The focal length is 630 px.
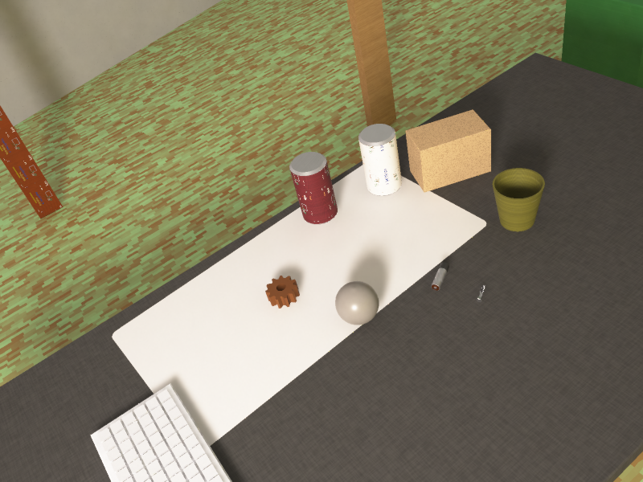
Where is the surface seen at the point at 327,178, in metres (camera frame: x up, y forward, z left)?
(0.109, 1.093, -0.011)

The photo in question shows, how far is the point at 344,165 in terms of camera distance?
2329 millimetres

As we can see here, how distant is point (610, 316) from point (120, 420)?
0.715 meters

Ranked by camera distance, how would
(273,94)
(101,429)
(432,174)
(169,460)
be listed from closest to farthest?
(169,460) < (101,429) < (432,174) < (273,94)

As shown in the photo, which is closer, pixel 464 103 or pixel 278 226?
pixel 278 226

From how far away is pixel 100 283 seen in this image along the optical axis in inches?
83.00

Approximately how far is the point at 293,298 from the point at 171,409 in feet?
0.832

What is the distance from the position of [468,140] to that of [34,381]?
83.1 centimetres

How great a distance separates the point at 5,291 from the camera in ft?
7.126

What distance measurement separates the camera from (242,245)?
114.7 centimetres

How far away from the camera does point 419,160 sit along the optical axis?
1113 mm

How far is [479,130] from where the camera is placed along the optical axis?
1.104 metres

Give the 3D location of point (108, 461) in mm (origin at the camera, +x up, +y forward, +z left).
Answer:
(-302, 856, 292)

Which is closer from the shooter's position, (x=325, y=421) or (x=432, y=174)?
(x=325, y=421)

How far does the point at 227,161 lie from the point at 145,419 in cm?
170.8

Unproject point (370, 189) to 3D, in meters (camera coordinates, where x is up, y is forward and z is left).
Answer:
(0.097, 1.171, -0.092)

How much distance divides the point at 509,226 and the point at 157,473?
660 millimetres

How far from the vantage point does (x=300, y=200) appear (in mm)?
1122

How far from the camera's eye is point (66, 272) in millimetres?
2182

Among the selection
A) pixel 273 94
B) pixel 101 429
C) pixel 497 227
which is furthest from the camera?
pixel 273 94

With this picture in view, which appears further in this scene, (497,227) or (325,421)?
(497,227)

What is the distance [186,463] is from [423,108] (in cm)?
195.5

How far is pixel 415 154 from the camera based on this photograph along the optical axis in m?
1.128
